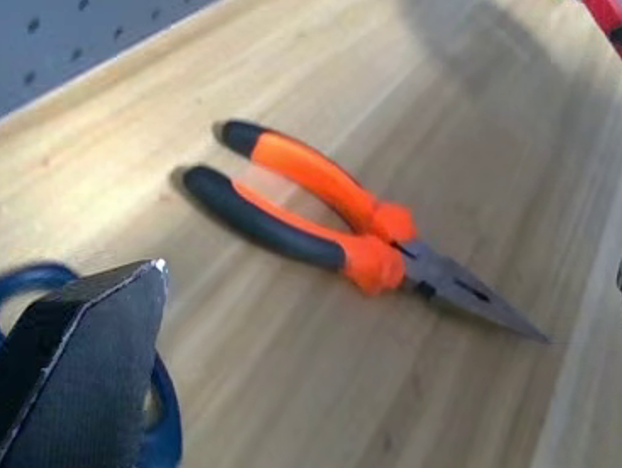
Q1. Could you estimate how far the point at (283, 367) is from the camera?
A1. 9 inches

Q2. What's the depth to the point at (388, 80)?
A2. 14 inches

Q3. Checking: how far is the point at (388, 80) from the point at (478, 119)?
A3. 2 inches

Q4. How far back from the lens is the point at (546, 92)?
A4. 16 inches

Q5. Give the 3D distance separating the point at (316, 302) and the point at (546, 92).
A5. 10 inches

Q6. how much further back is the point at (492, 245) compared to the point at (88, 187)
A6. 2 inches

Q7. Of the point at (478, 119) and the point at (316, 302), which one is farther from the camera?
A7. the point at (478, 119)

